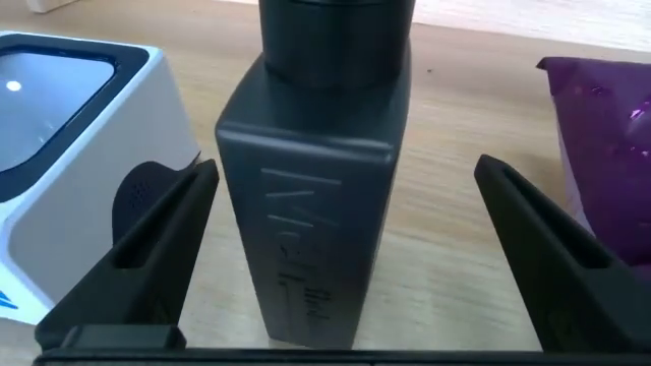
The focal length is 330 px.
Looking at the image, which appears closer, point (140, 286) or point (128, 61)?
point (140, 286)

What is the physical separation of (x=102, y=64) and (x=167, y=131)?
40mm

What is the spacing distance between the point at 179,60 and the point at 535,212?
30.8 centimetres

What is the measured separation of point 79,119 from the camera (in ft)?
0.42

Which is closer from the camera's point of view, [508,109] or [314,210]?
[314,210]

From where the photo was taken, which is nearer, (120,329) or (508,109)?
(120,329)

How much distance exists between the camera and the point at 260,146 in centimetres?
6.6

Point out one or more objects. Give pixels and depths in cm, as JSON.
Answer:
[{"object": "purple packet", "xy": [600, 142], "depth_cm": 15.6}, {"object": "scanner", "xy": [61, 132], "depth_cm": 12.2}, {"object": "bottle", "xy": [316, 203], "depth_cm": 7.3}]

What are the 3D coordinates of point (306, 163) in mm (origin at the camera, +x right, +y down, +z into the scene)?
(-4, -4, 66)

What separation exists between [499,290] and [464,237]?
3.0cm

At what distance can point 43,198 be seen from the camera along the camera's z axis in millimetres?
108

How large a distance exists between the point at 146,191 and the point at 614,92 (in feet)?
0.75

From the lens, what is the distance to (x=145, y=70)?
0.15m

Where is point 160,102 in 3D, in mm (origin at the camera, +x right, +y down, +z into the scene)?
(-79, -38, 159)

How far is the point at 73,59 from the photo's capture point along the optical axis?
0.500 ft

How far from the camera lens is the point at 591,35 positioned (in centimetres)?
33.4

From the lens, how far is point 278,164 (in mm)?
68

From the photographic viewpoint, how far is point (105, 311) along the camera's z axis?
6.5cm
